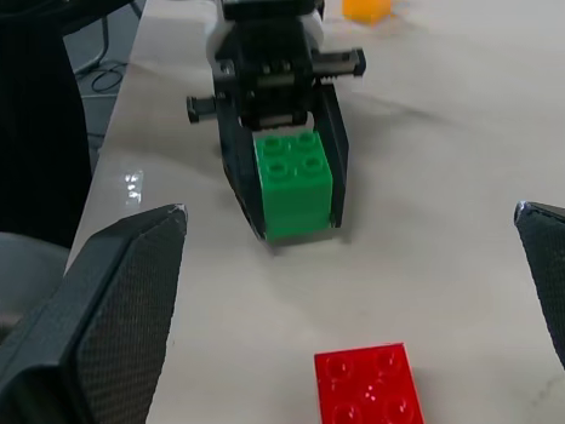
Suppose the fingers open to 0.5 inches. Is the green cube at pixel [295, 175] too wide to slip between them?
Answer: Yes.
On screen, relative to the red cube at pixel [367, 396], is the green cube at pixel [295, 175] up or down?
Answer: Up.
